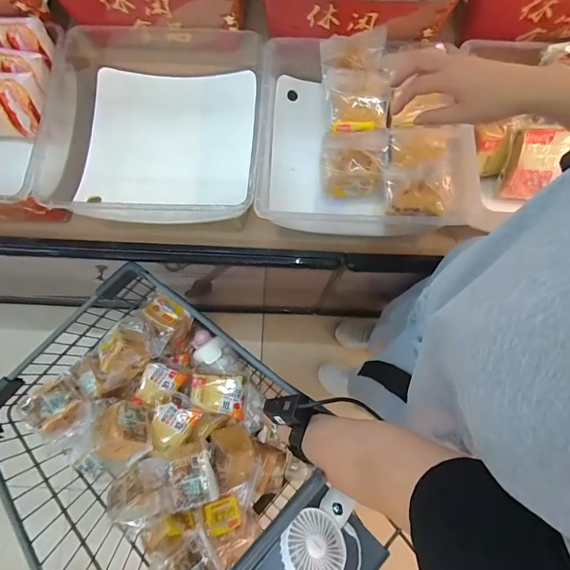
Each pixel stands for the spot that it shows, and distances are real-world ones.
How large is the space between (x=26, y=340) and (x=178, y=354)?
0.82 metres

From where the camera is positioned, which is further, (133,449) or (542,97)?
(133,449)

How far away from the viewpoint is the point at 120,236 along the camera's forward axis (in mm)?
626

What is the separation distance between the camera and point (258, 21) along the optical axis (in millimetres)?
622

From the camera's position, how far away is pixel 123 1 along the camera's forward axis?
1.680 feet

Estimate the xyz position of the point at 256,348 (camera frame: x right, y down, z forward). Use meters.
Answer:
(-0.101, 0.227, 1.301)

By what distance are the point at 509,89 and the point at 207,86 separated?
0.46 m

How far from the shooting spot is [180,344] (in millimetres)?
760

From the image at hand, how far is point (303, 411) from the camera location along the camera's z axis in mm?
431

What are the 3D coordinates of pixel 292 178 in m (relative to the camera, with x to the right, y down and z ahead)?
(0.012, -0.175, 0.597)

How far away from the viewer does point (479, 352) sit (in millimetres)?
210

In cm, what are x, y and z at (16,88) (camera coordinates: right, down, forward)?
(-38.4, -28.2, 52.3)

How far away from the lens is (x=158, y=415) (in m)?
0.69

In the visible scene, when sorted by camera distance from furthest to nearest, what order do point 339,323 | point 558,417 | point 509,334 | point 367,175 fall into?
point 339,323 → point 367,175 → point 509,334 → point 558,417

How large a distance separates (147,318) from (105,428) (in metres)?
0.20

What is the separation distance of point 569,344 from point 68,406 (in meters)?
0.76

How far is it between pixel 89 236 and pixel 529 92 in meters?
0.64

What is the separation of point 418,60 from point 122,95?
1.544 feet

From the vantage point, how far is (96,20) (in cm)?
55.0

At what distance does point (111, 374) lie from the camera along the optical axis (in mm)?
683

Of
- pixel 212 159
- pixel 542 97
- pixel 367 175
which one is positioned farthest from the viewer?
pixel 212 159

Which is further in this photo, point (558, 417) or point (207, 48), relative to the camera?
point (207, 48)

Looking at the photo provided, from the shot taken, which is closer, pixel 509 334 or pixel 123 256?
pixel 509 334
